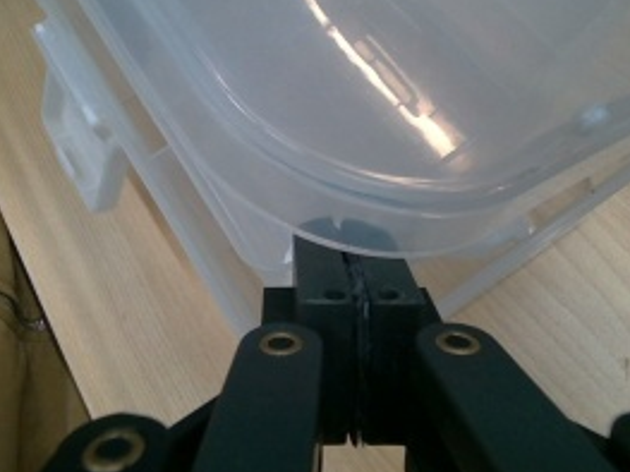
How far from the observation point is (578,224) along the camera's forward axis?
0.850 ft

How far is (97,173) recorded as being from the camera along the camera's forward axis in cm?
21.7

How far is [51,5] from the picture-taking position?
21.5 cm

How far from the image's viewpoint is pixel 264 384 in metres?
0.06

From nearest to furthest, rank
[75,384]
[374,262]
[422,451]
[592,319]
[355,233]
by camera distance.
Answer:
[422,451], [374,262], [355,233], [592,319], [75,384]

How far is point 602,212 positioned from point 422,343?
22.9 centimetres

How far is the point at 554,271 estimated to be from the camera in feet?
0.83

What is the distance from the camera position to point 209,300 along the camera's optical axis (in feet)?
0.86

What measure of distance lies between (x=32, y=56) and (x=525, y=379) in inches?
14.70

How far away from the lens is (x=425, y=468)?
7.3cm

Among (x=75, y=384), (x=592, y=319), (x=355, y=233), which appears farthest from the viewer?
(x=75, y=384)

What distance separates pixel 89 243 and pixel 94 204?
0.222 ft

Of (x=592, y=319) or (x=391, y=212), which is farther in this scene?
(x=592, y=319)

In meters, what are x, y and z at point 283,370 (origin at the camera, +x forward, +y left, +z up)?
(0.065, 0.004, -0.017)

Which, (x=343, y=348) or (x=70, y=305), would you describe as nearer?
(x=343, y=348)

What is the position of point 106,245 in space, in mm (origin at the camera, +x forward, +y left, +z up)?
(282, 114, -5)

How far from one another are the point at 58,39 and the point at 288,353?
0.20 m

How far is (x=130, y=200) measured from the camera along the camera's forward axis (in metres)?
0.29

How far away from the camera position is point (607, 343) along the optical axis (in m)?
0.24

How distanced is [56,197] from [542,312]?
267 mm

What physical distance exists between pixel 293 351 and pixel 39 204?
0.909 ft

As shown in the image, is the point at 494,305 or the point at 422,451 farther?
the point at 494,305

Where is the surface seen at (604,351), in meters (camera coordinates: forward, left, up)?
(0.238, -0.129, -0.051)
